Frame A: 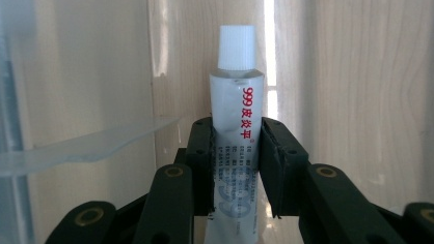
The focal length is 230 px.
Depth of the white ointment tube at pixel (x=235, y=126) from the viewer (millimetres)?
Along the camera's viewing axis, the white ointment tube at pixel (x=235, y=126) is 90 millimetres out.
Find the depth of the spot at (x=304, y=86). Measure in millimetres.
The z-distance from the camera to the spot at (x=304, y=86) is 132 millimetres.
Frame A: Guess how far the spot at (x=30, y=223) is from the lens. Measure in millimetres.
The camera sees the spot at (x=30, y=223) at a depth of 143 millimetres.
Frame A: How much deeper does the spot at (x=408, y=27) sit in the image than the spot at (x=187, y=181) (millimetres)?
Subtracting the depth of the spot at (x=187, y=181) from that of the spot at (x=408, y=27) gives 61 millimetres.
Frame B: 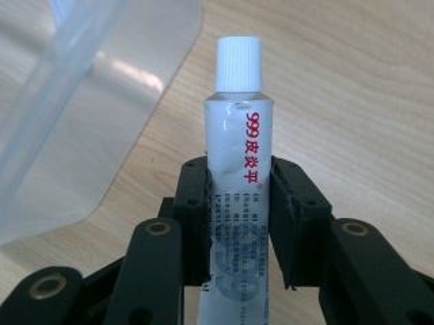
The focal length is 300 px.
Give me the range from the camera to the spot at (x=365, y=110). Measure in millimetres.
Looking through the camera, the spot at (x=365, y=110) is about 180 millimetres away.
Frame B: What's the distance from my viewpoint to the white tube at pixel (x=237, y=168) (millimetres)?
Seen from the camera, the white tube at pixel (x=237, y=168) lies at a depth of 91 millimetres.
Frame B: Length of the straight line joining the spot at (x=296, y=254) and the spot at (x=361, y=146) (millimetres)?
As the crow flies, the spot at (x=296, y=254) to the spot at (x=361, y=146) is 126 millimetres.
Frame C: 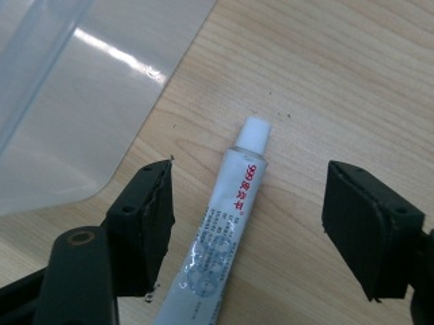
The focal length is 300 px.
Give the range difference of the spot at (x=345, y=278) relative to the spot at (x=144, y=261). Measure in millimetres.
How much farther the spot at (x=345, y=278) is than the spot at (x=144, y=261) from the camera: 77 millimetres.
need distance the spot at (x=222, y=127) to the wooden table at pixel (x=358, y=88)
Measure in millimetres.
In the real scene, the spot at (x=222, y=127) and the wooden table at pixel (x=358, y=88) are separated by 76 millimetres, point to point.
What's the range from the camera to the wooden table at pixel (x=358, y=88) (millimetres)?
The camera sees the wooden table at pixel (x=358, y=88) at a depth of 156 millimetres.
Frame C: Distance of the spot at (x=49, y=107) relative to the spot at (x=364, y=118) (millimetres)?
The spot at (x=364, y=118) and the spot at (x=49, y=107) sit about 170 millimetres from each other.
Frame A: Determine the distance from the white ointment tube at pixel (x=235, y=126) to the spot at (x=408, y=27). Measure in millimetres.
Straight-line distance, the white ointment tube at pixel (x=235, y=126) to the spot at (x=408, y=27): 122 millimetres.
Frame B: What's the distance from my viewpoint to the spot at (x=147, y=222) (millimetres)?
The spot at (x=147, y=222) lies at roughly 74 millimetres from the camera.
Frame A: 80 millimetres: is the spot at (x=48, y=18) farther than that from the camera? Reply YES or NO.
YES
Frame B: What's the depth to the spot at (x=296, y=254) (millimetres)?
The range from the camera to the spot at (x=296, y=254) is 77 millimetres.
